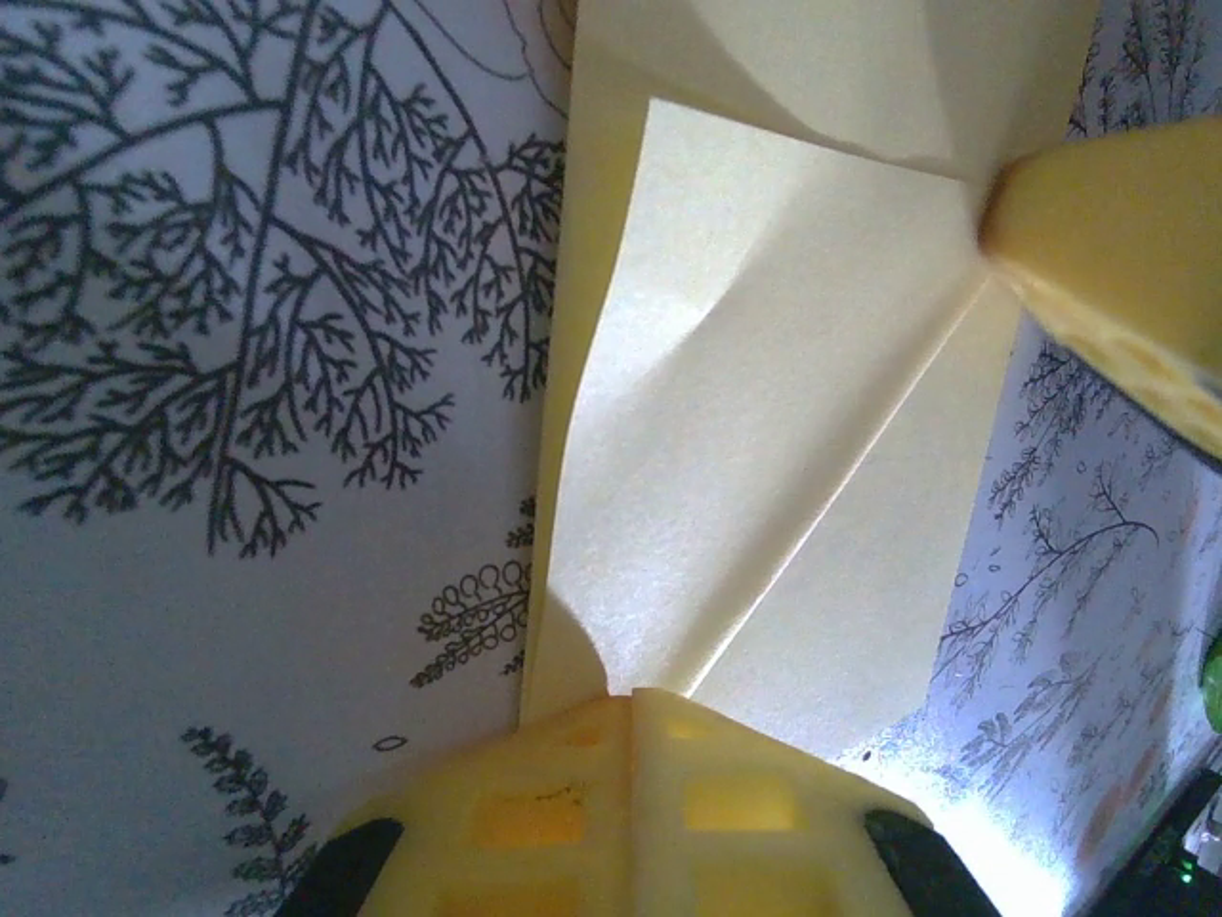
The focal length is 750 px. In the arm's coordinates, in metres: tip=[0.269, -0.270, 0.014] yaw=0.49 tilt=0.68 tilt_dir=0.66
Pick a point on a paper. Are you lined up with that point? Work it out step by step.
Paper: at (783, 295)
Where the gripper would land if lowered straight down: (624, 726)
Offset right in the picture ~ 0.022 m
Offset up in the picture ~ 0.053 m
Picture right, in the arm's axes = (cos(yaw), sin(yaw)) = (cos(0.49), sin(0.49)) = (0.882, 0.471)
Picture up, in the arm's axes = (-sin(yaw), cos(yaw)) = (-0.471, 0.882)
Move = offset right * picture right + offset up * picture up = 0.022 * (0.882, 0.471) + 0.053 * (-0.471, 0.882) = (-0.006, 0.057) m
Goal = tip + move = (0.269, -0.270) + (-0.006, 0.057) = (0.263, -0.213) m
Length of the move = sqrt((-0.006)**2 + 0.057**2) = 0.057 m
Lined up (within 0.02 m)? 0.057 >= 0.02, so no
